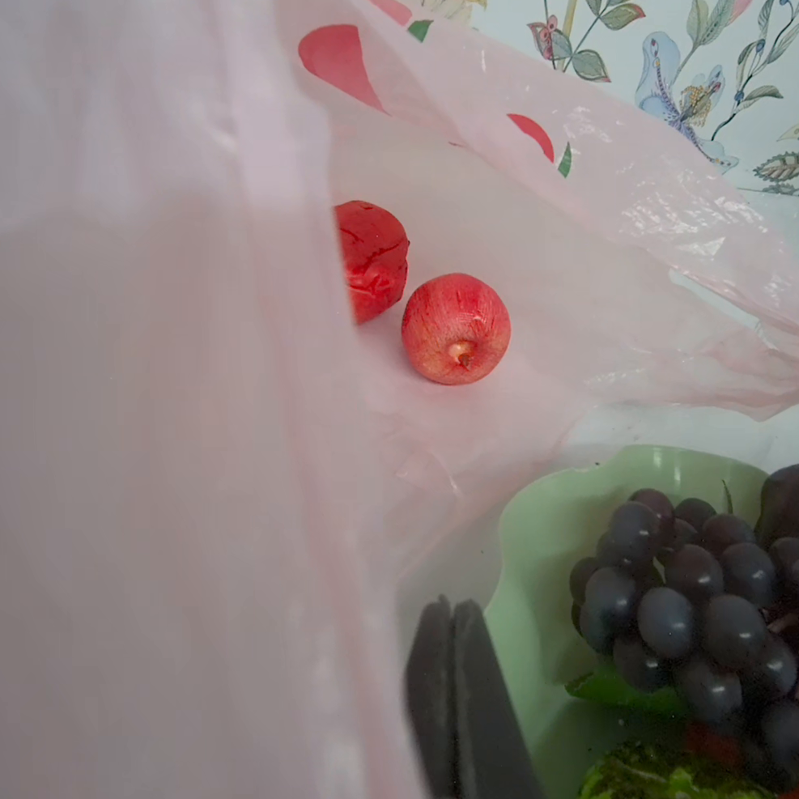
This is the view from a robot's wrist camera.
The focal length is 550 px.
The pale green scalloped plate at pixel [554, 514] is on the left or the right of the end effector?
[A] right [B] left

[A]

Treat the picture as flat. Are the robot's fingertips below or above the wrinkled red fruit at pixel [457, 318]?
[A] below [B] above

[A]

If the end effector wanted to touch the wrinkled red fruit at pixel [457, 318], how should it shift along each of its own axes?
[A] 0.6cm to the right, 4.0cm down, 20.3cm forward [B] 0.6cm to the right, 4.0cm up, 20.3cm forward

[A]

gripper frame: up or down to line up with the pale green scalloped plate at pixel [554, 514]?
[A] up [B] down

[B]

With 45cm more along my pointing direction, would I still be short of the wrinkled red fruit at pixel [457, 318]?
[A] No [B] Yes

[A]

